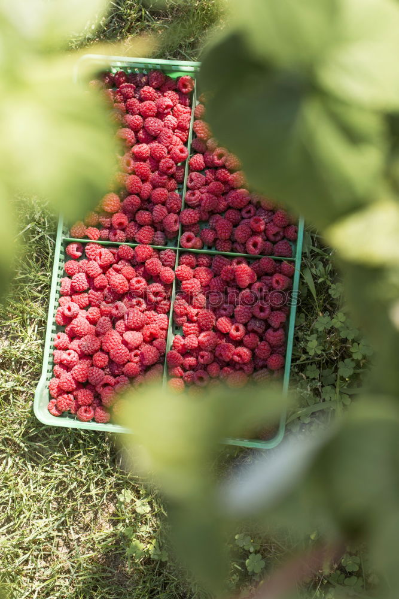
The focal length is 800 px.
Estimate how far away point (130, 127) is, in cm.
90.7
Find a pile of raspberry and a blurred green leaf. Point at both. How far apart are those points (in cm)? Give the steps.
Pile of raspberry: at (109, 326), depth ≈ 88.8 cm
Blurred green leaf: at (292, 133), depth ≈ 35.5 cm
Gap in the image plane ≈ 17.5 cm
Depth gap = 88.8 − 35.5 = 53.3 cm
Total distance = √(gap in the image plane² + depth gap²) = √(17.5² + 53.3²) = 56.1 cm
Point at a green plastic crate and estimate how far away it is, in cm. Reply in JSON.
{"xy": [171, 330], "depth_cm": 88.6}
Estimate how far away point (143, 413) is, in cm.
32.1
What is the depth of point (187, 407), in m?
0.324
